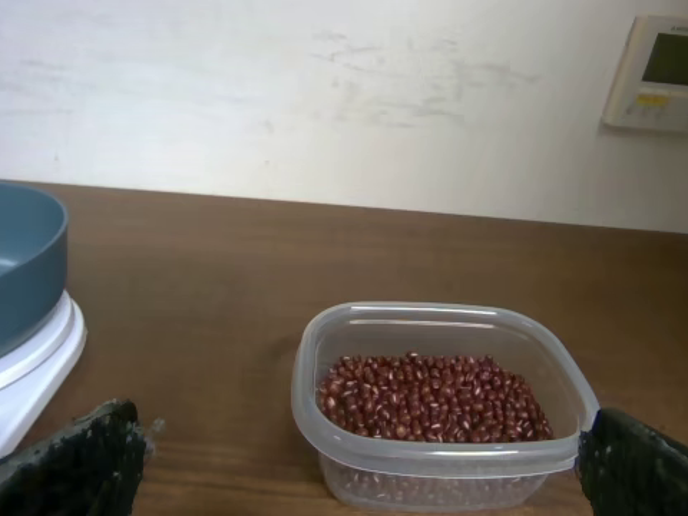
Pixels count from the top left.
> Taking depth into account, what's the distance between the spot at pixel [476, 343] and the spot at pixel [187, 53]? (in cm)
46 cm
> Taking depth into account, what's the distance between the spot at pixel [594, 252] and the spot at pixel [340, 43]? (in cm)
40 cm
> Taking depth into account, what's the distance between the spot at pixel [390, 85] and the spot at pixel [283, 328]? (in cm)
33 cm
